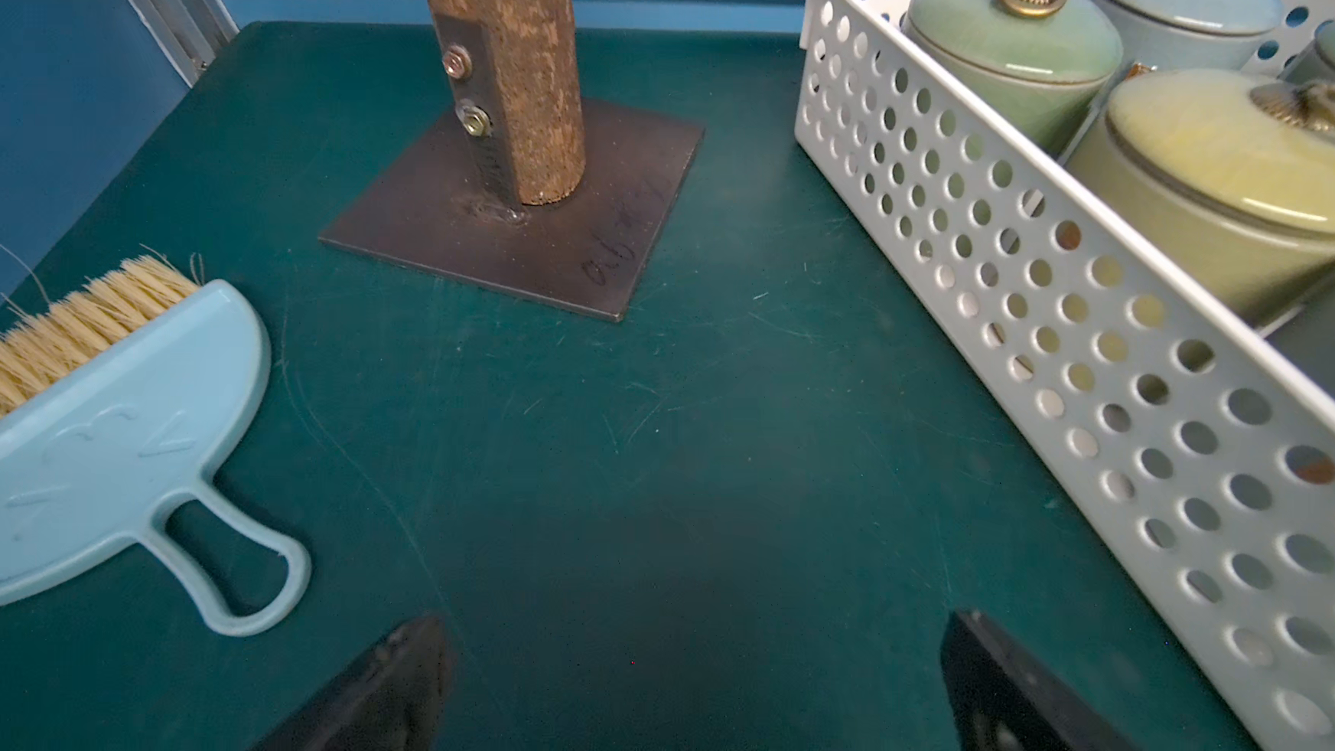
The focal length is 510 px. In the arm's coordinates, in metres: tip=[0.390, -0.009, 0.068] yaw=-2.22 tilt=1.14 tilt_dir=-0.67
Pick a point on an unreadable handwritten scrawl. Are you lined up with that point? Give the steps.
Unreadable handwritten scrawl: pixel (620, 237)
Spot straight below the gripper: (689, 669)
Error right in the picture ≈ -0.033 m
Error up in the picture ≈ 0.154 m
Picture right, in the arm's axes = (cos(yaw), sin(yaw)) = (cos(-2.22), sin(-2.22)) = (-0.605, -0.797)
Picture up, in the arm's axes = (-sin(yaw), cos(yaw)) = (0.797, -0.605)
Move = error right × picture right + error up × picture up = -0.033 × (-0.605, -0.797) + 0.154 × (0.797, -0.605) = (0.143, -0.067) m
Goal = tip + move = (0.390, -0.009) + (0.143, -0.067) = (0.533, -0.076) m
Length of the move = √(0.143² + (-0.067)²) = 0.158 m
Lined up (within 0.02 m)? 0.158 ≥ 0.02, so no
